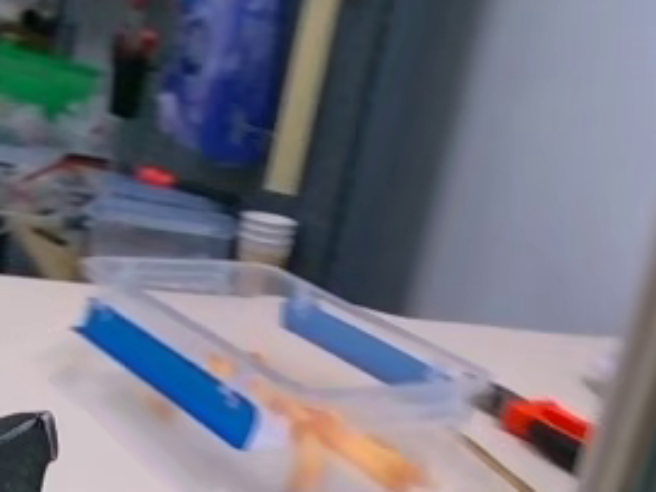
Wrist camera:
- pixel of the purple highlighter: can't see any purple highlighter
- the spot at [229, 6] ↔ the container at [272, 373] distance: 92.4 cm
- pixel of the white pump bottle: not in frame
